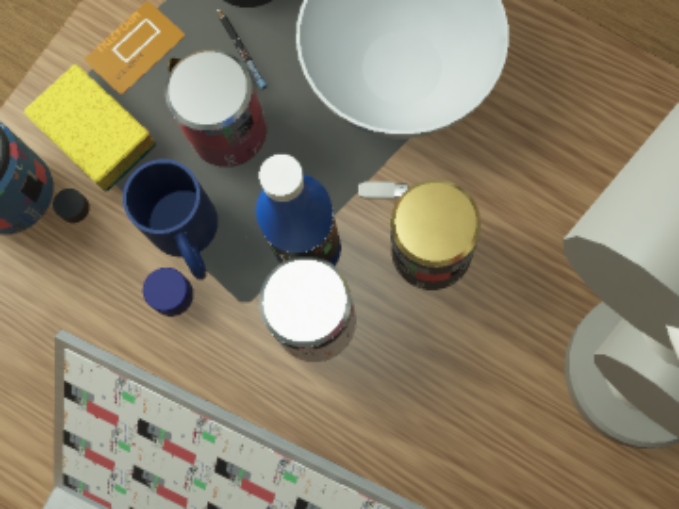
Of the cap seen at (70,206) and the spot at (610,287), the one with the larger depth is the cap seen at (70,206).
Of the card seen at (134,48) and the spot at (621,334), the one with the larger depth is the card seen at (134,48).
Of the spot at (185,491) and the spot at (666,234), the one with the larger depth is the spot at (185,491).
Of the spot at (310,468) and the spot at (174,102), the one with the larger depth is the spot at (174,102).
The spot at (610,163) has a depth from the camera of 95.1 centimeters.
The actual distance between the cap seen at (70,206) and the card seen at (134,48) is close to 17.1 centimeters.
